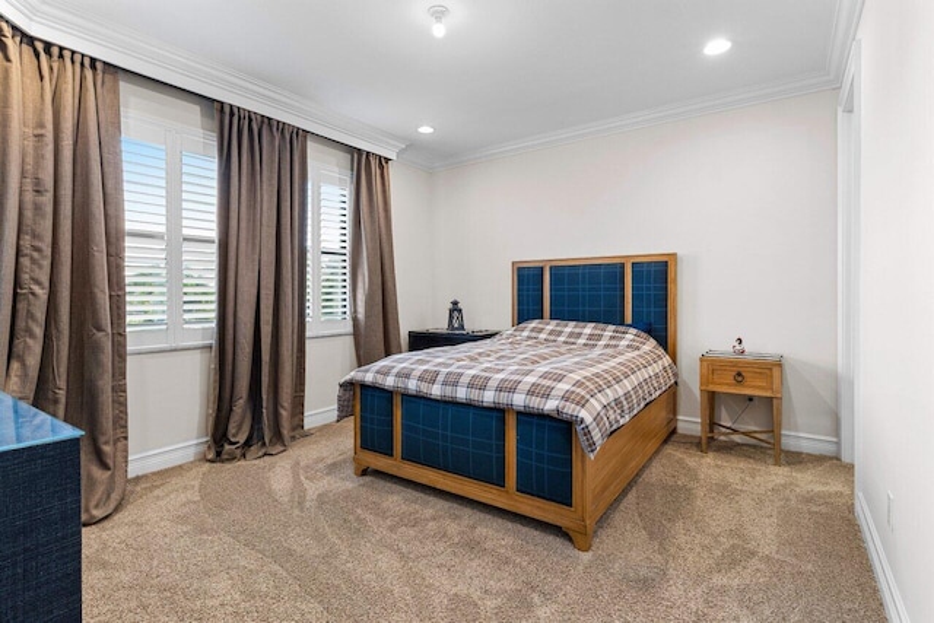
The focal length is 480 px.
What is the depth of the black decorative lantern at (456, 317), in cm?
485.4
